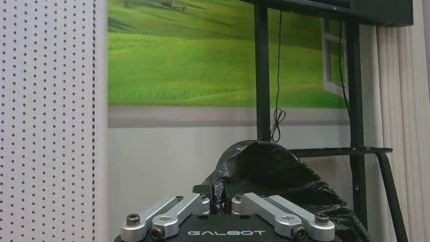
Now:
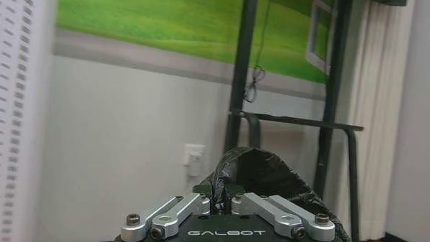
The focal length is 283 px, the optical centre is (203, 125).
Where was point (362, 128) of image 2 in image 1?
[392, 149]
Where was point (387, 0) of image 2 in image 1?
[393, 24]
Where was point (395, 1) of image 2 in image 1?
[401, 23]
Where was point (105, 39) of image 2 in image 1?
[142, 107]
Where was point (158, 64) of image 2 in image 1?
[188, 120]
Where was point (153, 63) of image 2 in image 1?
[184, 119]
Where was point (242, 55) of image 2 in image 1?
[262, 100]
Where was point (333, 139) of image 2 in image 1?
[366, 163]
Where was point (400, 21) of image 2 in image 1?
[412, 38]
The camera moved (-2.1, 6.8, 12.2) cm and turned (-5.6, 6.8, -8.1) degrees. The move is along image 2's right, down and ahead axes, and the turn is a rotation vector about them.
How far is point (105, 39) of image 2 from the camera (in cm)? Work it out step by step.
Same point in image 1: (142, 107)
Lens distortion: small
Without the rotation = (142, 107) rotated by (5.6, -6.8, 8.1) degrees = (110, 67)
Disparity in y = 67 − 39 = 28 px
Pixels from centre = 67 − 125 = -58 px
Depth = (focal length × move down − pixels from centre × move ahead) ÷ disparity = (283 × 6.8 − (-58) × 12.2) ÷ 28 = (1924.4 − (-707.6)) ÷ 28 = 2632 ÷ 28 = 94.0 cm
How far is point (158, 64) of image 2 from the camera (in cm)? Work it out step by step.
Same point in image 1: (188, 120)
Lens distortion: small
Without the rotation = (188, 120) rotated by (5.6, -6.8, 8.1) degrees = (157, 87)
Disparity in y = 87 − 64 = 23 px
Pixels from centre = 87 − 125 = -38 px
Depth = (focal length × move down − pixels from centre × move ahead) ÷ disparity = (283 × 6.8 − (-38) × 12.2) ÷ 23 = (1924.4 − (-463.6)) ÷ 23 = 2388 ÷ 23 = 103.8 cm
